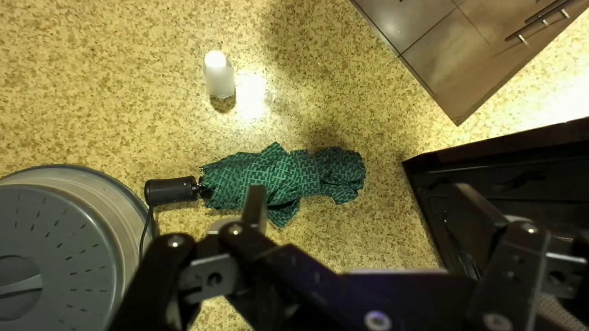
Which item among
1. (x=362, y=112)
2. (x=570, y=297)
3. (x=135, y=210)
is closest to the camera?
(x=570, y=297)

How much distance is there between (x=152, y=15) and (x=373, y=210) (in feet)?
1.354

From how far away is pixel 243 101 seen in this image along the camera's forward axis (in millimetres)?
472

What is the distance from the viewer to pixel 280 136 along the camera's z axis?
1.555ft

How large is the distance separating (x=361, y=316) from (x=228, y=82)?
1.273 ft

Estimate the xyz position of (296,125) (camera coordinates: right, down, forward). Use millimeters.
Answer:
(0, -58, 478)

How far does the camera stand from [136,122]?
453 mm

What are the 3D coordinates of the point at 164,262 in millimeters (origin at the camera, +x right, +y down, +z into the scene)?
(-38, 28, 98)

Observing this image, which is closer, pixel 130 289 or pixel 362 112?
pixel 130 289

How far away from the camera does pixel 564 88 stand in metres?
0.532

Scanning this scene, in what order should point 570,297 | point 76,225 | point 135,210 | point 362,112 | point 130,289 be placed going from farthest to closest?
point 362,112, point 135,210, point 76,225, point 570,297, point 130,289

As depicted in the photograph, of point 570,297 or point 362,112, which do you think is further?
point 362,112

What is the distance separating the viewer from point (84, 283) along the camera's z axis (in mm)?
353

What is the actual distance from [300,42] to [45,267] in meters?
0.413

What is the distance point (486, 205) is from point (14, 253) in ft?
1.410

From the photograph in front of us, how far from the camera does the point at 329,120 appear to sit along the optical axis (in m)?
0.484

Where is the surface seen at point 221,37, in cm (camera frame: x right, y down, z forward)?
(-10.6, -18.1, 47.6)

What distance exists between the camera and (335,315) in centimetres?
7.2

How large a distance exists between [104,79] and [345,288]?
0.482 meters

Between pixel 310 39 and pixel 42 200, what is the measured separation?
387 mm

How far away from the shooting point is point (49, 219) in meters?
0.354

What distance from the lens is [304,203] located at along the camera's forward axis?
1.542 ft
